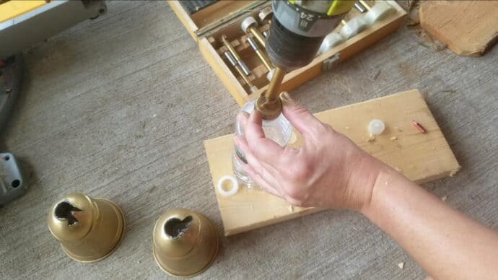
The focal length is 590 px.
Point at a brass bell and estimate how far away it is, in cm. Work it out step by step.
Location: (86, 226)
Edges: (48, 213), (122, 239)
Span in the image = √((122 - 48)² + (239 - 213)²) = 78 px
Actual span ≈ 10.5 cm
Distance = focal length · actual span / span in the image = 590 · 10.5 / 78 = 79.4 cm
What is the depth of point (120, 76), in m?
0.987
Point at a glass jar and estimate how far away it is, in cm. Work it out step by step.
Location: (271, 132)
Edges: (235, 177), (280, 113)
Span in the image = √((280 - 235)² + (177 - 113)²) = 78 px
Actual span ≈ 10.8 cm
Distance = focal length · actual span / span in the image = 590 · 10.8 / 78 = 81.7 cm
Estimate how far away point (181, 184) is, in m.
0.902
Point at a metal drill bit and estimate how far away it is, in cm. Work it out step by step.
Location: (239, 71)
Edges: (225, 51), (255, 91)
Span in the image = √((255 - 225)² + (91 - 51)²) = 50 px
Actual span ≈ 7.9 cm
Distance = focal length · actual span / span in the image = 590 · 7.9 / 50 = 93.2 cm
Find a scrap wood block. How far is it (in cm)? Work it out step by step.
Location: (351, 124)
Edges: (217, 198), (438, 126)
Span in the image = √((438 - 217)² + (198 - 126)²) = 232 px
Actual span ≈ 34.3 cm
Distance = focal length · actual span / span in the image = 590 · 34.3 / 232 = 87.2 cm
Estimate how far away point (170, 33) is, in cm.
102.2
